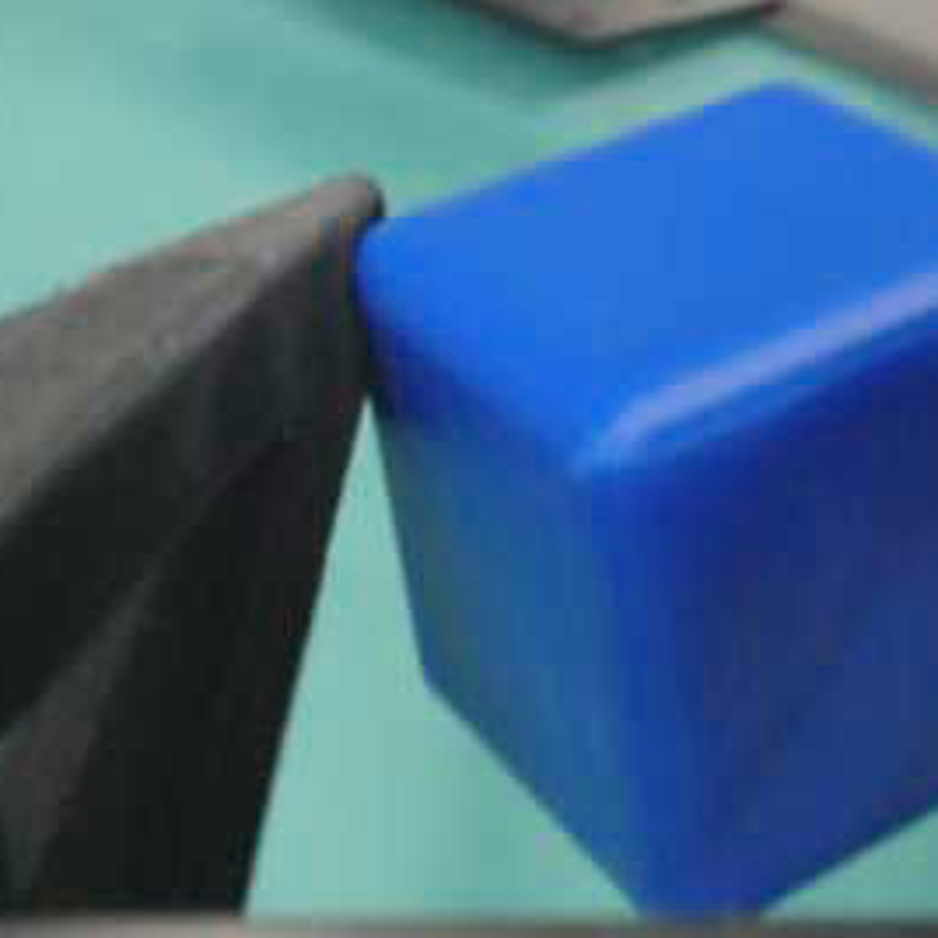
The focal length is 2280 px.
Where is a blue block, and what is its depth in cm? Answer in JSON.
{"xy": [754, 474], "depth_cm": 13.4}
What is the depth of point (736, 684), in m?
0.138
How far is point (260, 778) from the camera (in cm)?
13.1
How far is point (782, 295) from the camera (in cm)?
14.2
